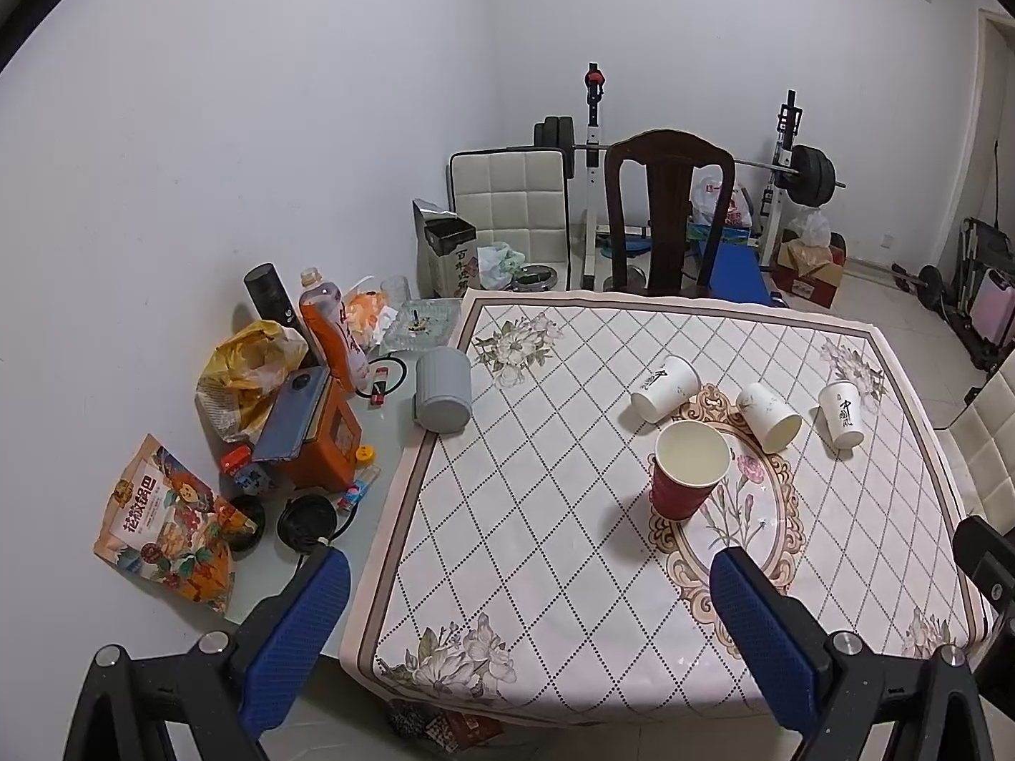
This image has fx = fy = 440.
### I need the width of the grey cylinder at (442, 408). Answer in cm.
7.8

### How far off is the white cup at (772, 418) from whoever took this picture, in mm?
537

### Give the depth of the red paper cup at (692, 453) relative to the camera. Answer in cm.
46.3

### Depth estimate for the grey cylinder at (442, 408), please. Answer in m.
0.600

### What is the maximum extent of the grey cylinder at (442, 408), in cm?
12.7

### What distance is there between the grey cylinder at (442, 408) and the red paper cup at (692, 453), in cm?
33.4

